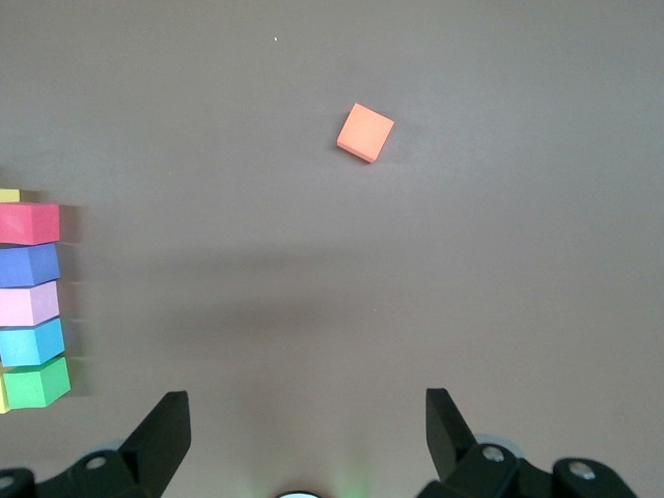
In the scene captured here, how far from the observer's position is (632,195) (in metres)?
0.628

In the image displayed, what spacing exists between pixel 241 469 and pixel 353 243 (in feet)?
1.500

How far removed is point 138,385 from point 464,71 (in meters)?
0.749

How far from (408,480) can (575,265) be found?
0.472 meters

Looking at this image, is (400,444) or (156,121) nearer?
(156,121)

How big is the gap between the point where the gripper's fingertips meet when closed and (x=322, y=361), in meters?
0.536

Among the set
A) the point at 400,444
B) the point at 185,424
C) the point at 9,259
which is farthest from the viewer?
the point at 400,444

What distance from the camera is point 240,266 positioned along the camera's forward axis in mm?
662

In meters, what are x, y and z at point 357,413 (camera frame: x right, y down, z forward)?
(0.040, 0.283, 0.697)

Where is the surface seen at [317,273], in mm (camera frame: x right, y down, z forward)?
(-27, 37, 661)

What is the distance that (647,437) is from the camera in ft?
2.263

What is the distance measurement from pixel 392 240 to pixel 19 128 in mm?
625

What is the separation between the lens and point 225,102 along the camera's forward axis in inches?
24.54

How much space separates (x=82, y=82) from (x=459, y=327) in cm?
72.1

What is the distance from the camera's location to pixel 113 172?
0.644 metres

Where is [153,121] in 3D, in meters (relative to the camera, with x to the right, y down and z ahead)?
(-0.287, -0.204, 0.630)

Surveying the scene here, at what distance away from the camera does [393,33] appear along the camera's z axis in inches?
23.72

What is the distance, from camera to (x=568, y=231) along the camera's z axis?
0.640 metres

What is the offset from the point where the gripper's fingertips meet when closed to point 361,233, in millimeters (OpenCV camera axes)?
(55, -87, 486)

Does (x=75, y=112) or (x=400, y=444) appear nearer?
(x=75, y=112)

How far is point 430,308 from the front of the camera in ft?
2.184

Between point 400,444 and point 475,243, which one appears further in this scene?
point 400,444

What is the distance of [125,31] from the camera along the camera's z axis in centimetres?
61.1

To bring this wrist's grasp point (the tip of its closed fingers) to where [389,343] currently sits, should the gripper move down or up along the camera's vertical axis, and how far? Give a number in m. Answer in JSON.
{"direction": "down", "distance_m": 0.097}

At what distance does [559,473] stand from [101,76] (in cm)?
74.7

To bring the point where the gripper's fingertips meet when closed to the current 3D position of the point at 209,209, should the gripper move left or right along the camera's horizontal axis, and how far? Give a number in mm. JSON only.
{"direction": "left", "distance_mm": 192}

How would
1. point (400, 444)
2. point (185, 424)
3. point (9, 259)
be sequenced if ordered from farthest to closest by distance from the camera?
point (400, 444)
point (9, 259)
point (185, 424)
